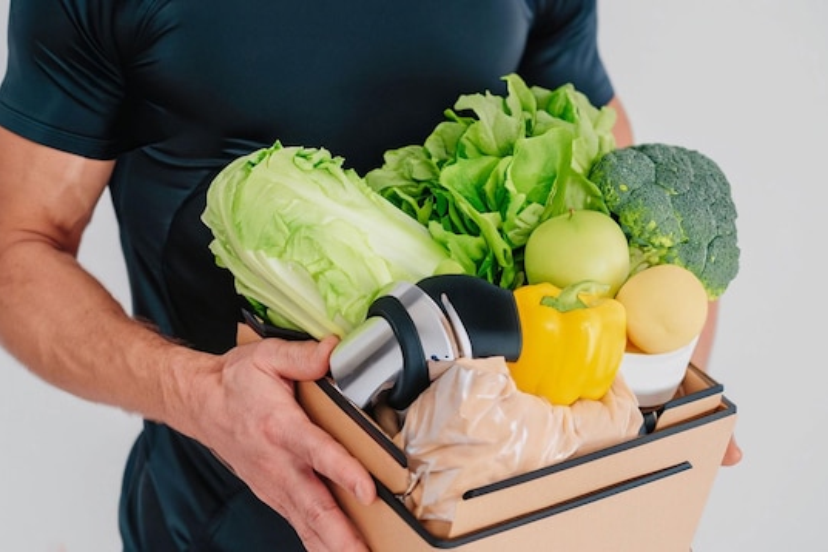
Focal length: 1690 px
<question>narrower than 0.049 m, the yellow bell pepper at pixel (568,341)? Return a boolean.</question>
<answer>false</answer>
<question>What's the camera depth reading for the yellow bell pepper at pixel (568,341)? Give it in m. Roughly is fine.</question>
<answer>1.2</answer>
